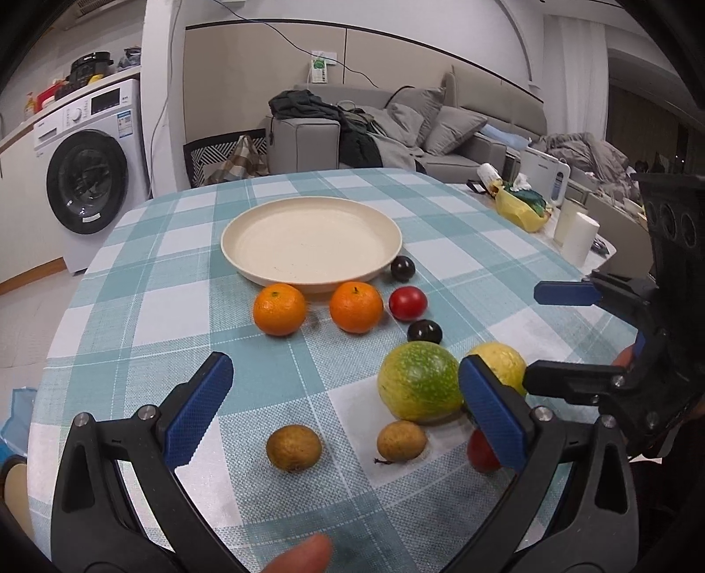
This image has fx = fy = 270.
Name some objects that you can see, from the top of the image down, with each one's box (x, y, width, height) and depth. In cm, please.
1. gray sofa: [267, 84, 240, 99], 94.0 cm
2. gray pillow: [388, 87, 57, 59], 125.4 cm
3. gray pillow: [423, 106, 65, 50], 135.2 cm
4. beige round plate: [221, 197, 181, 96], 30.9 cm
5. dark purple tomato: [390, 255, 26, 27], 25.7 cm
6. red cherry tomato: [389, 286, 39, 36], 20.9 cm
7. dark purple tomato: [407, 319, 36, 25], 18.7 cm
8. yellow lemon: [468, 341, 59, 55], 12.9 cm
9. small brown potato: [377, 420, 50, 42], 12.0 cm
10. small brown potato: [266, 424, 56, 48], 11.1 cm
11. red cherry tomato: [467, 429, 34, 44], 11.1 cm

